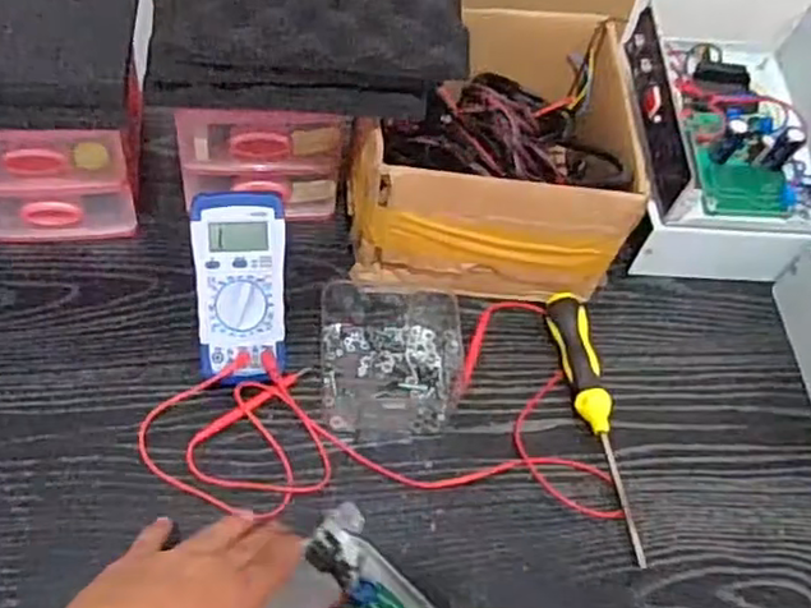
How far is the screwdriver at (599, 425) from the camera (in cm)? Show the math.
Opposite edges: (560, 296), (637, 567)
True span across the view ≈ 21.0 cm
Span in the image = sqrt((637 - 560)^2 + (567 - 296)^2) = 282 px
Focal length ≈ 790 px
Depth = focal length * true span / span in the image = 790 * 21.0 / 282 = 58.8 cm
